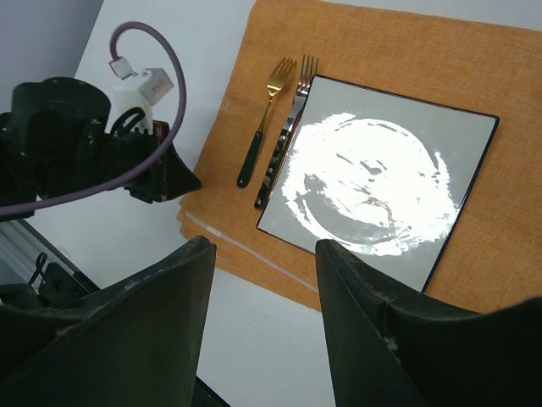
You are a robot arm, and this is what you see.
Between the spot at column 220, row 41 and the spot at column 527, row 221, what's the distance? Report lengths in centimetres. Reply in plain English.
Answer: In the real scene, the spot at column 220, row 41 and the spot at column 527, row 221 are separated by 47.3 centimetres, point to point.
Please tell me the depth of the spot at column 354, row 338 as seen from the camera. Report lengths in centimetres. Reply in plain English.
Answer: The camera sees the spot at column 354, row 338 at a depth of 8.3 centimetres.
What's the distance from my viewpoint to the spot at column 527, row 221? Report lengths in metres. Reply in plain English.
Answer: Seen from the camera, the spot at column 527, row 221 lies at a depth of 0.334 metres.
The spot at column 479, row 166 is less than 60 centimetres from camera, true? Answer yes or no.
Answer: Yes
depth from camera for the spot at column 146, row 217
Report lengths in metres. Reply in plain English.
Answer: Measured from the camera, the spot at column 146, row 217 is 0.560 metres away.
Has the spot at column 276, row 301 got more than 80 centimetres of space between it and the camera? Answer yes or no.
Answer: No
